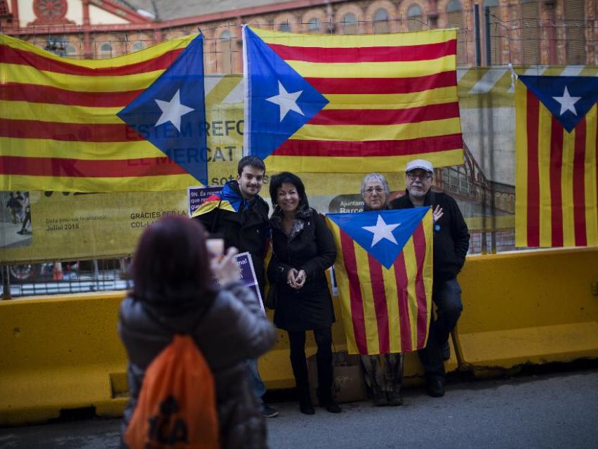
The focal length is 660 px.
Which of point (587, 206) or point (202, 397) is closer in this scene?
point (202, 397)

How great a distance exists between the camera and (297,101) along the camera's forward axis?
6199 mm

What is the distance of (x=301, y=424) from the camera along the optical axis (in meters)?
5.31

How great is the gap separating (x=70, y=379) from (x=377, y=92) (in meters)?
3.83

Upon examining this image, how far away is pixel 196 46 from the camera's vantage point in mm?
6034

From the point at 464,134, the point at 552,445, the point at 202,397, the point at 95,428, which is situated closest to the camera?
the point at 202,397

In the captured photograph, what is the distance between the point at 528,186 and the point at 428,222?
1.47 m

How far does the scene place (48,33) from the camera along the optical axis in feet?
21.2

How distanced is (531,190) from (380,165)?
1.57 m

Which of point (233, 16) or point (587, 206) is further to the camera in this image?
point (233, 16)

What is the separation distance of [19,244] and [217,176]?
1865 mm

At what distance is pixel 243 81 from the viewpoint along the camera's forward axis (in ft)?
20.2

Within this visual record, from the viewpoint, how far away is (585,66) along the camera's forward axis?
6.72 metres

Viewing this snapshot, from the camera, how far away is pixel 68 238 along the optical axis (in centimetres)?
594

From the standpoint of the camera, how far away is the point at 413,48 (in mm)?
6381

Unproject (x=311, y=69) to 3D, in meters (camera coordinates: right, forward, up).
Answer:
(0.12, 6.23, 1.47)

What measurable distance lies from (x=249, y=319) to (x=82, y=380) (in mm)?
3721

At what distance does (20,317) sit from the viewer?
225 inches

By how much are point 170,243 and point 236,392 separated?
64cm

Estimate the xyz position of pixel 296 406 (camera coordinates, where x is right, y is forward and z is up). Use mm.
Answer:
(-22, 5805, -1601)

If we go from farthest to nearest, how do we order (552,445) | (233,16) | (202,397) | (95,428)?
(233,16) → (95,428) → (552,445) → (202,397)

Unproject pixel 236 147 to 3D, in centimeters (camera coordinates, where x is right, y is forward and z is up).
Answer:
(-59, 620, 73)
